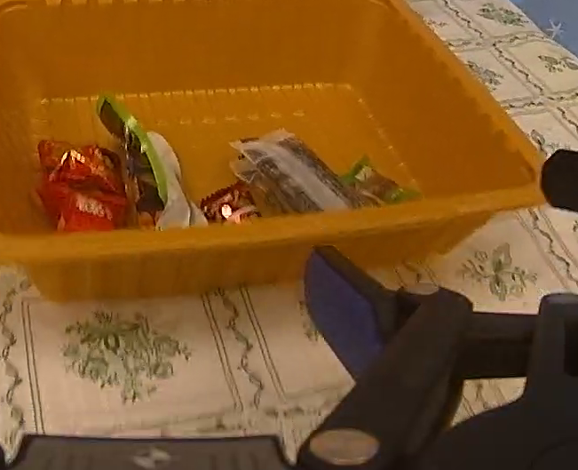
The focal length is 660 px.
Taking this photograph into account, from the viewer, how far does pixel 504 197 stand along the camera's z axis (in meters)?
0.295

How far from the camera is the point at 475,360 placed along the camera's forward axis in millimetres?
99

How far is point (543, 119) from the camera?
1.555 ft

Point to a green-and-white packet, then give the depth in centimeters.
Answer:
[155, 162], 31.8 centimeters

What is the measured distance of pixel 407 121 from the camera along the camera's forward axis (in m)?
0.405

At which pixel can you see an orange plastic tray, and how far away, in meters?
(240,33), 0.406 meters

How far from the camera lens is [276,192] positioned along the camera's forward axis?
1.111 feet

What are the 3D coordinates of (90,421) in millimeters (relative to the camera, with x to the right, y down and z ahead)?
(-77, 79, 258)

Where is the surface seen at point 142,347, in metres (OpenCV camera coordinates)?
(-0.062, 0.051, 0.286)

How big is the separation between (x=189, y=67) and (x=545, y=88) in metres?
0.294

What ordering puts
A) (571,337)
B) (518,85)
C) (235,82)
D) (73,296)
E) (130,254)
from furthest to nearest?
(518,85) > (235,82) > (73,296) > (130,254) > (571,337)

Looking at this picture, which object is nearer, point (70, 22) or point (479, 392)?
point (479, 392)

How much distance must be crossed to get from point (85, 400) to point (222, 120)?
0.204m

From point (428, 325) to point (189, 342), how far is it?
0.210m

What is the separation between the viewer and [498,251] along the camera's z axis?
0.371m

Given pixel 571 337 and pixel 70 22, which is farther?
pixel 70 22

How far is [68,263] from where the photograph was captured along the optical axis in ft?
0.826

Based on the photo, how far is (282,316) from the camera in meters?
0.313

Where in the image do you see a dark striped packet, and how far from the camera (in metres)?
(289, 179), 0.342 metres
